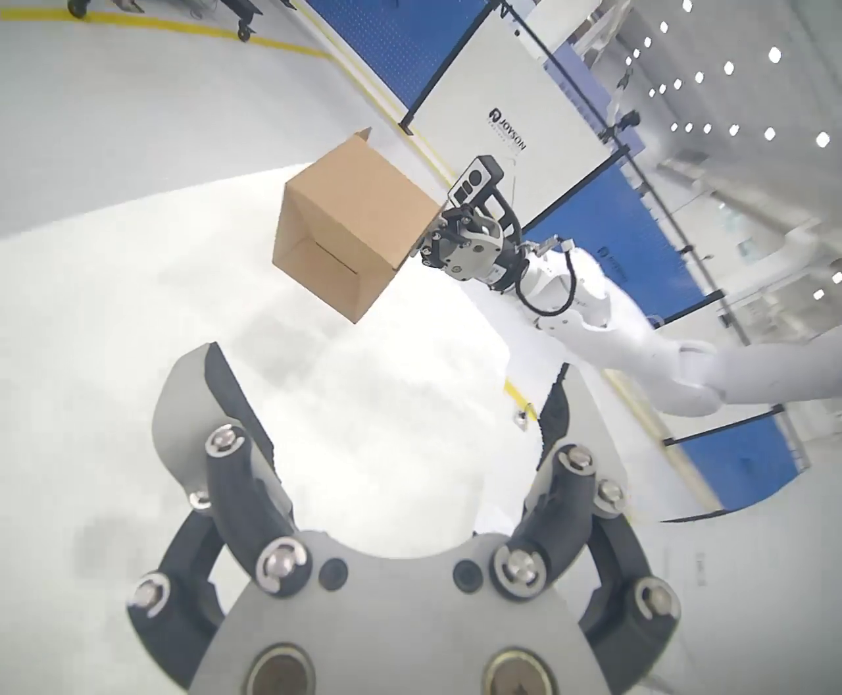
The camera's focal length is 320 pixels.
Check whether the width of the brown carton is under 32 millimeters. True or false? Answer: false
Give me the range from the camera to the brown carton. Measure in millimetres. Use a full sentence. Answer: The brown carton appears at a camera distance of 185 millimeters.
